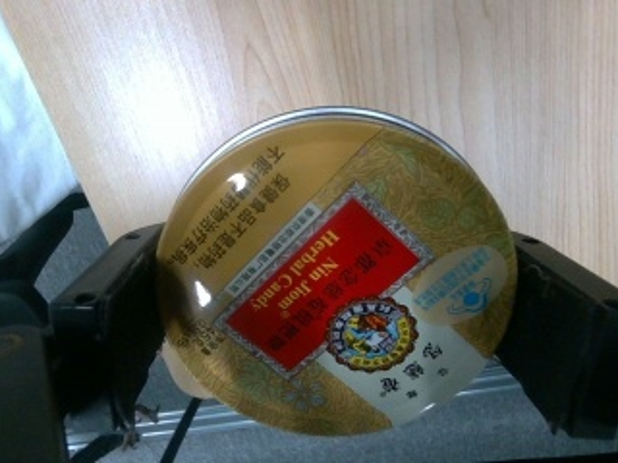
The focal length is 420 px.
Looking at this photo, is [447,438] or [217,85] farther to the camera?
[447,438]

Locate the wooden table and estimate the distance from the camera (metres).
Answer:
(412, 78), 0.242 metres

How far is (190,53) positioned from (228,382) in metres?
0.20

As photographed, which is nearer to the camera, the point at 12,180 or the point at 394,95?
the point at 394,95

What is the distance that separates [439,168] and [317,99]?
183mm

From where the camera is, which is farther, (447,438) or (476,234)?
(447,438)

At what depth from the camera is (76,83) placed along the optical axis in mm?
232

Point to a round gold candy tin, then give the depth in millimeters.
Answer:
(337, 269), 79 millimeters

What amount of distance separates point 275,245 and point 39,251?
1.505ft

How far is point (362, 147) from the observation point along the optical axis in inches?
2.83

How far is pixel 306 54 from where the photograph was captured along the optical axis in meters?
0.23

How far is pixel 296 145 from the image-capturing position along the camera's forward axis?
0.07m

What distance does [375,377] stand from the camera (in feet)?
0.28

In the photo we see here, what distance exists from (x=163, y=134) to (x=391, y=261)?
0.21 metres

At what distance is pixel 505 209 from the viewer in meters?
0.28

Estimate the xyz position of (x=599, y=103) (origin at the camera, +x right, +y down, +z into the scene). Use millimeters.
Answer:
(168, -75, 254)

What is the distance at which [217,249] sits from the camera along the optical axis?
7.8 cm

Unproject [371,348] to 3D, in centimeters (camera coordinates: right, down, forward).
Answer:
(1.2, 2.3, 8.4)

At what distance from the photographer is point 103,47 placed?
22.5 cm
